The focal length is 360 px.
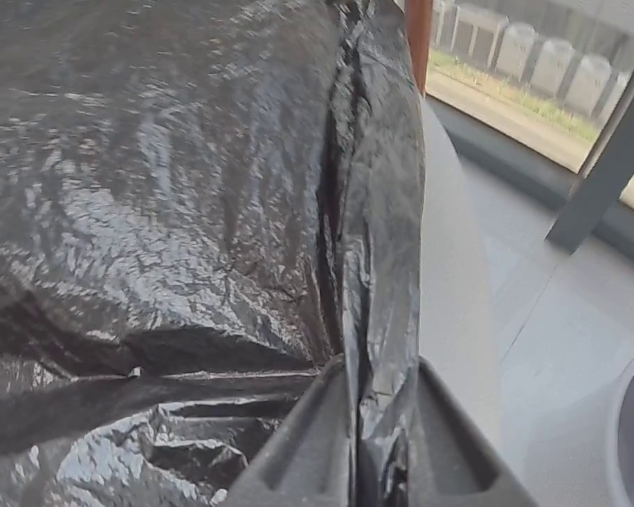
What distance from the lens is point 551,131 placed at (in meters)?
0.629

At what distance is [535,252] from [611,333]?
0.691 feet

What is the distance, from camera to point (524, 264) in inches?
24.10

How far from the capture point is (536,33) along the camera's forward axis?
51.3 centimetres

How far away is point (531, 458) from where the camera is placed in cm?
43.9

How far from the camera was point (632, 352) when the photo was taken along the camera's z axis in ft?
1.630

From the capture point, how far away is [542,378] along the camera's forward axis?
50.9cm

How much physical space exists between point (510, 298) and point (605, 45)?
19.41 inches

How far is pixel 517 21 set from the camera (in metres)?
0.523

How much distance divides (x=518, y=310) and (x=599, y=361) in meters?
0.174

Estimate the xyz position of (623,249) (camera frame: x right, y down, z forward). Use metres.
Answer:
(0.610, 0.021, 0.571)

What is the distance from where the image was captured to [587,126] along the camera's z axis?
0.560 m

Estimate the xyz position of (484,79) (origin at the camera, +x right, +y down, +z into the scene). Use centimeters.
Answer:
(36.8, -37.4, 66.7)

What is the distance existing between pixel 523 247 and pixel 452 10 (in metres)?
0.524

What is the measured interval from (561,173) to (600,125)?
133 millimetres

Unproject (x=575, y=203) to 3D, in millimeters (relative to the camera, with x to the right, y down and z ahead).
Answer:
(450, -70, 525)

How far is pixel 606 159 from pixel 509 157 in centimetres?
25.5

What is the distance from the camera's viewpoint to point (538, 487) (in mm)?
389
